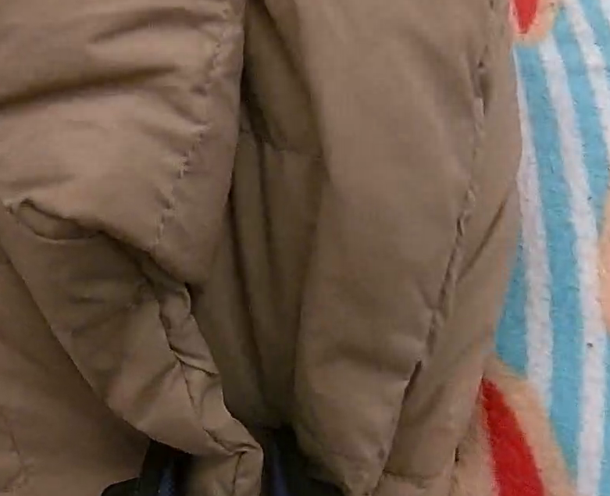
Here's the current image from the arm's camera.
Along the viewing direction, how far away is the spot at pixel (201,358) (m)?
Answer:
0.089
is the spot at pixel (592,155) more distant from the lens than the spot at pixel (204,365)
Answer:
yes
distance from camera to the spot at pixel (76,280) (m)?
Answer:
0.078
Please estimate how far the spot at pixel (258,105) lies from the spot at pixel (76,280). Report lengths in m.
Answer:
0.048
From where this photo was taken, how far away is the spot at pixel (226,458) (m)?
Answer:
0.091
Check: the spot at pixel (258,105) nearer than 0.16 meters to camera?
Answer:
yes
